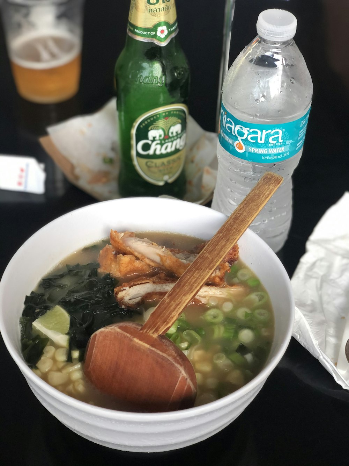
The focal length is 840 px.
physical length of the fried chicken piece @ (164, 286): 3.5 inches.
the plastic water bottle @ (264, 123) grip opening: 2.5 inches.
the white bottle cap @ (276, 24) span across: 1.1 inches.
gripper opening for the lime wedge @ (54, 325): 1.0 inches.
the wooden spoon @ (145, 345) span: 6.5 inches.
